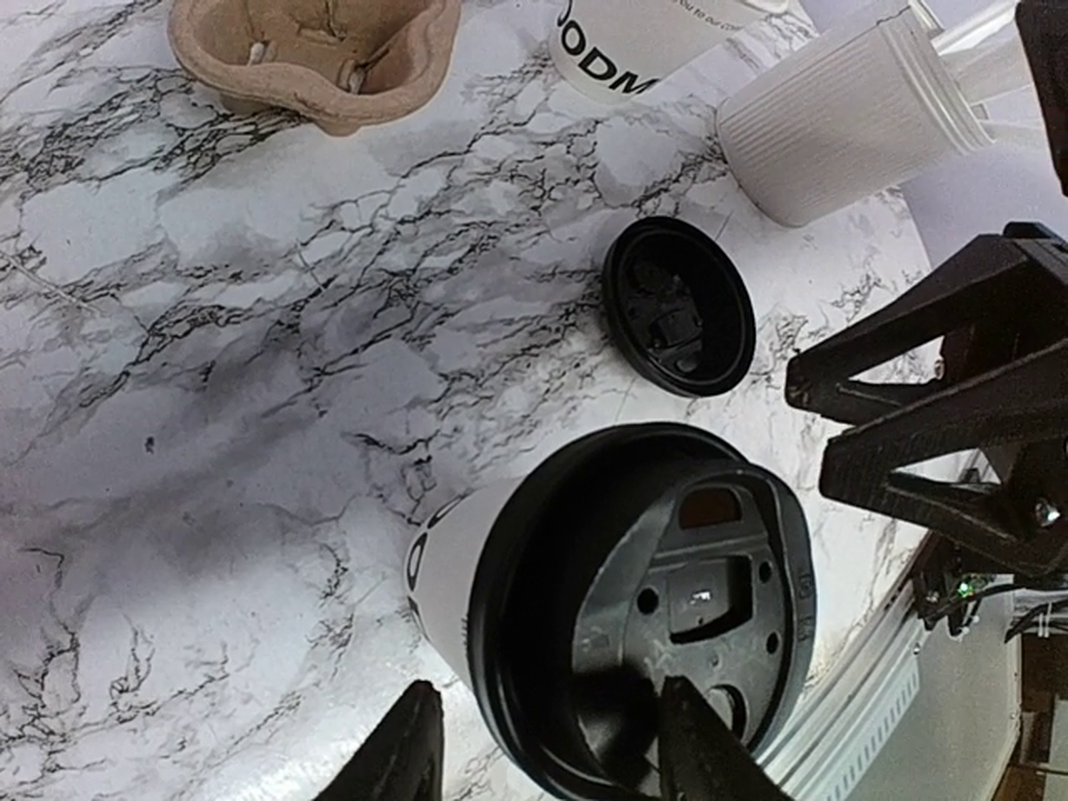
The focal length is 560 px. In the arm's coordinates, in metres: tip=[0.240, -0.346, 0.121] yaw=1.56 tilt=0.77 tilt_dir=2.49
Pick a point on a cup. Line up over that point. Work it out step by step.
Cup: pixel (646, 559)
Spot straight below the gripper: (549, 704)
Offset right in the image ≈ 0.013 m
Offset up in the image ≈ 0.027 m
Image right, in the arm's axes = (cos(yaw), sin(yaw)) = (cos(1.56), sin(1.56)) = (0.011, 1.000)
Image up, in the arm's axes = (-sin(yaw), cos(yaw)) = (-1.000, 0.011)
Move = offset right × image right + offset up × image up = 0.013 × (0.011, 1.000) + 0.027 × (-1.000, 0.011) = (-0.027, 0.013) m
Goal = tip + move = (0.240, -0.346) + (-0.027, 0.013) = (0.213, -0.333) m
Distance to move = √((-0.027)² + 0.013²) = 0.030 m
Lined up already (within 0.02 m)? 0.030 ≥ 0.02, so no
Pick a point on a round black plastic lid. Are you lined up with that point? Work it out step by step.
Round black plastic lid: pixel (676, 299)
Spot straight below the gripper: (549, 704)
Offset right in the image ≈ 0.141 m
Offset up in the image ≈ 0.138 m
Image right, in the arm's axes = (cos(yaw), sin(yaw)) = (cos(1.56), sin(1.56)) = (0.011, 1.000)
Image up, in the arm's axes = (-sin(yaw), cos(yaw)) = (-1.000, 0.011)
Move = offset right × image right + offset up × image up = 0.141 × (0.011, 1.000) + 0.138 × (-1.000, 0.011) = (-0.136, 0.143) m
Goal = tip + move = (0.240, -0.346) + (-0.136, 0.143) = (0.104, -0.203) m
Distance to move = √((-0.136)² + 0.143²) = 0.197 m
Lined up (within 0.02 m)? 0.197 ≥ 0.02, so no
